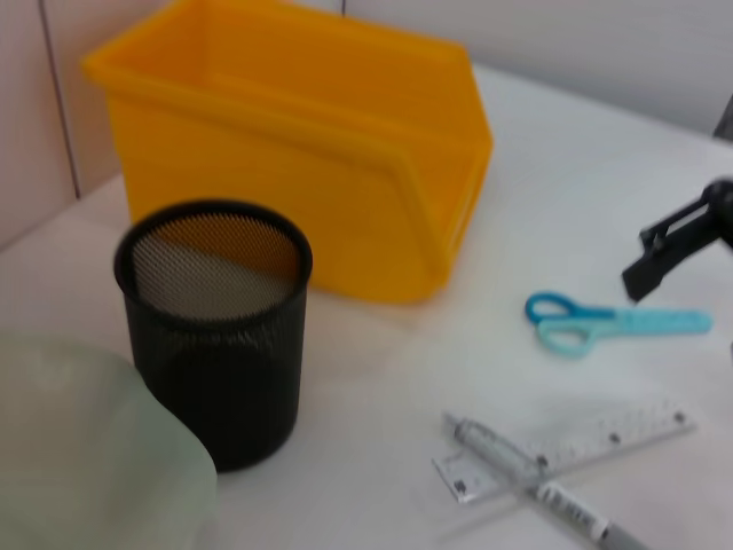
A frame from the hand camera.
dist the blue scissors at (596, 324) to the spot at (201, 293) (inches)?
That's roughly 9.5 inches.
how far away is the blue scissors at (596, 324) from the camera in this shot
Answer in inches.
The blue scissors at (596, 324) sits about 17.1 inches away.
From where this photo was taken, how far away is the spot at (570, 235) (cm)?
It's roughly 51.2 centimetres from the lens.
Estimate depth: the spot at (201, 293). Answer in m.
The spot at (201, 293) sits about 0.357 metres away.
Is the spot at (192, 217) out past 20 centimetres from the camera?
Yes.
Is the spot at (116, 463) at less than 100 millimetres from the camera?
No.
